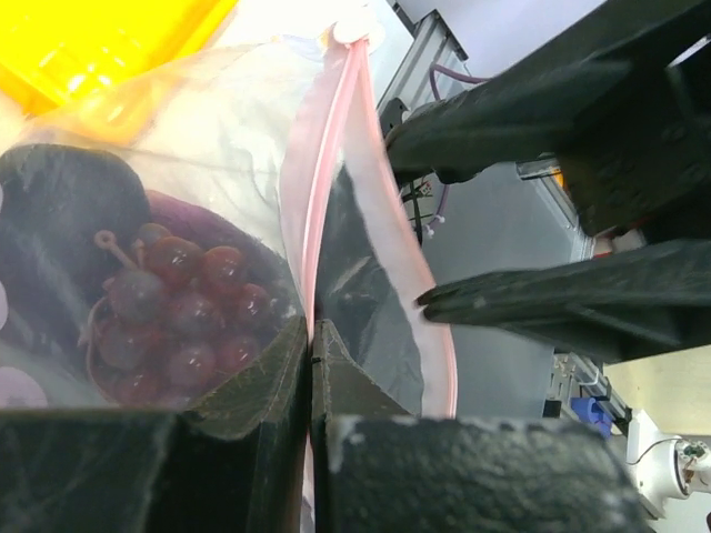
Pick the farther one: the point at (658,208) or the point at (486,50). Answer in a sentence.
Out of the point at (658,208) and the point at (486,50), the one further from the camera is the point at (486,50).
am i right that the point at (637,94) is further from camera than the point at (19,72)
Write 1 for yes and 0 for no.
0
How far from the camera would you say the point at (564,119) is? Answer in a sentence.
The estimated depth of the point at (564,119) from the camera is 0.164 m.
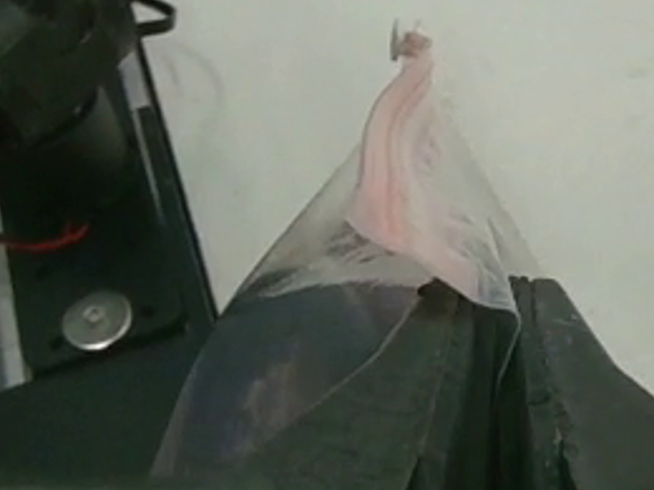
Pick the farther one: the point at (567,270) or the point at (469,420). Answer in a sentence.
Out of the point at (567,270) and the point at (469,420), the one further from the camera is the point at (567,270).
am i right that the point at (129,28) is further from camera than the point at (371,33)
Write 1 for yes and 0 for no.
0
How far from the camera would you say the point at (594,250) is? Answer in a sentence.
The estimated depth of the point at (594,250) from the camera is 0.501 m.
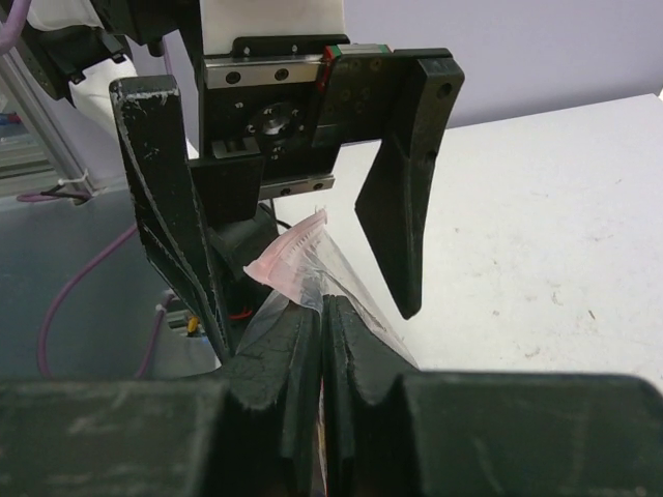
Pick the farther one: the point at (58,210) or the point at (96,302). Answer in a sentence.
Out of the point at (58,210) and the point at (96,302), the one further from the camera is the point at (58,210).
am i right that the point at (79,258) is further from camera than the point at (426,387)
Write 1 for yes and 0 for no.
1
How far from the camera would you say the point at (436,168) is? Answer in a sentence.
The estimated depth of the point at (436,168) from the camera is 0.708 m.
